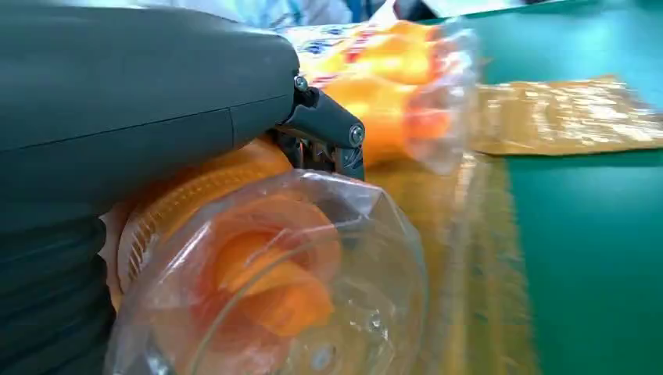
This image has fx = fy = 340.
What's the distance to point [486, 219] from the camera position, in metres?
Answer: Roughly 0.186 metres.
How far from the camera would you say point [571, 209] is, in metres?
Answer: Roughly 0.178 metres.
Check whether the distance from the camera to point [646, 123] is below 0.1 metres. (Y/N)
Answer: N.
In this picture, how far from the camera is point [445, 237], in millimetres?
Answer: Roughly 180 millimetres.
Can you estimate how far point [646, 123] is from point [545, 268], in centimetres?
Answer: Roughly 13.7 centimetres.
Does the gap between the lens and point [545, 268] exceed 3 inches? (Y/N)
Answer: Y.
